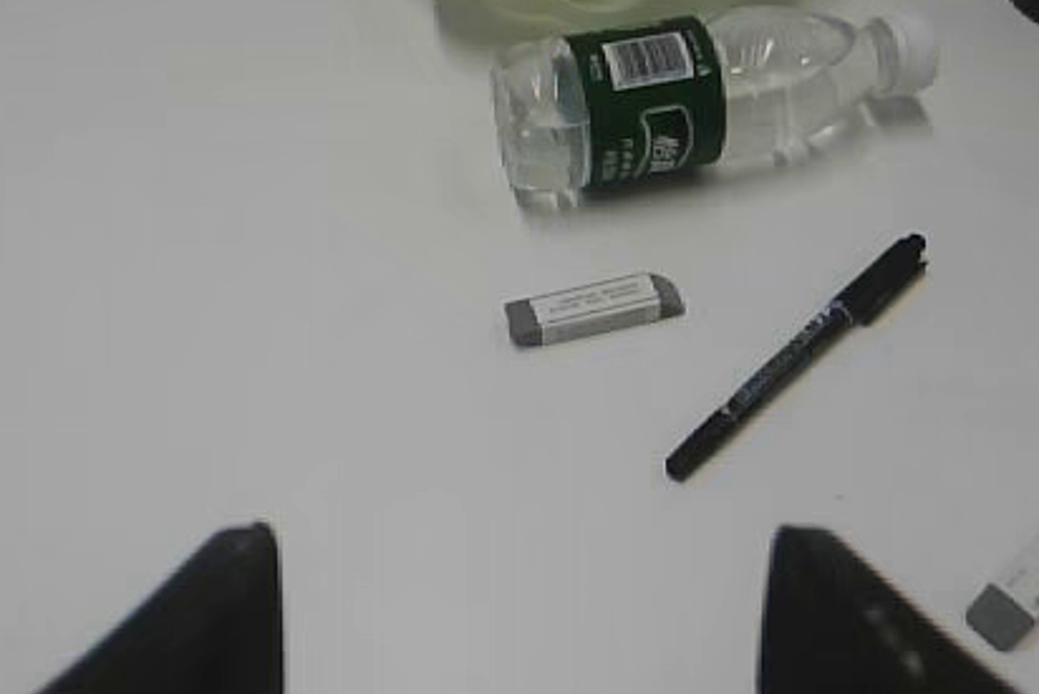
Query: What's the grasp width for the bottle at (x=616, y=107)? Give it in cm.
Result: About 5.2 cm.
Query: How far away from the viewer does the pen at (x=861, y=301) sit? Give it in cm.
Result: About 44.4 cm.
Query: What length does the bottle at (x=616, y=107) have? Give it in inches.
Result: About 6.8 in.
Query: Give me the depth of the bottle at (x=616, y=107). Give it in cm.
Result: About 45.7 cm.
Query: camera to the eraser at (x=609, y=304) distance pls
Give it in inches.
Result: About 17.6 in.
